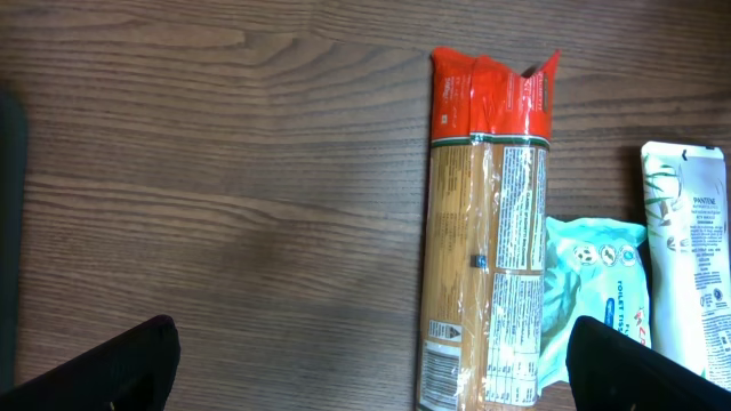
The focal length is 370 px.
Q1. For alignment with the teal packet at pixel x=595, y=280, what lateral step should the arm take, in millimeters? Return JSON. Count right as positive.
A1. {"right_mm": 150}

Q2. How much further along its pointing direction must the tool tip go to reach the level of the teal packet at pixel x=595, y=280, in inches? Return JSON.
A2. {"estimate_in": 4.9}

